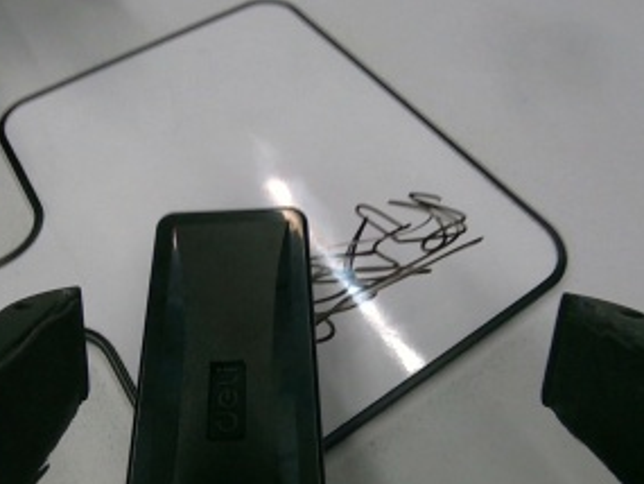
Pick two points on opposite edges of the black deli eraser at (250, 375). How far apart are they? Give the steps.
Physical span ≈ 4.7 cm
Endpoints: (141, 375), (315, 375)
Span in the image = 315 − 141 = 174 px
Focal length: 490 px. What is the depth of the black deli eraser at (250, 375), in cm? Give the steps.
Depth = focal length × physical span / span in the image = 490 × 4.7 / 174 = 13.2 cm
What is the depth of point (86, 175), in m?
0.209
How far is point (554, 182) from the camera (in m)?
0.200
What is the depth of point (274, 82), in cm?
23.2
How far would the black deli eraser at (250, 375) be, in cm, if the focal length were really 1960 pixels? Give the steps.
Depth = focal length × physical span / span in the image = 1960 × 4.7 / 174 = 52.9 cm
